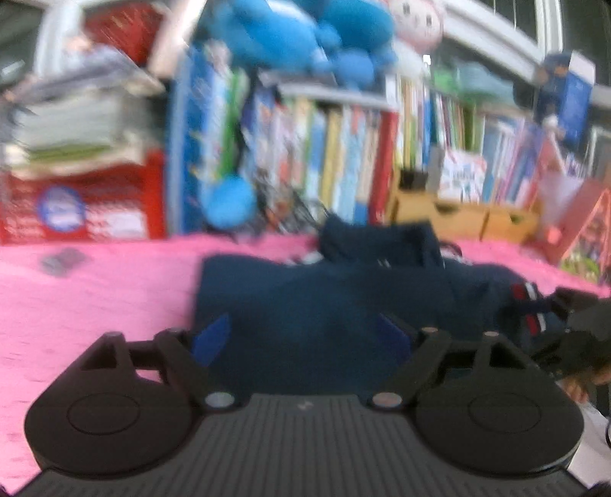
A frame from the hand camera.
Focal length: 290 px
Input: the depth at the surface at column 273, row 209?
Output: about 44.9 cm
Input: For this image, is the camera closer to the surface at column 180, row 257 or not, when compared with the pink blanket at column 95, row 298? Write 1 for yes and 0 for no.
Output: 0
Input: So how far away from us is the surface at column 416, row 262 in this picture?
Output: about 37.8 cm
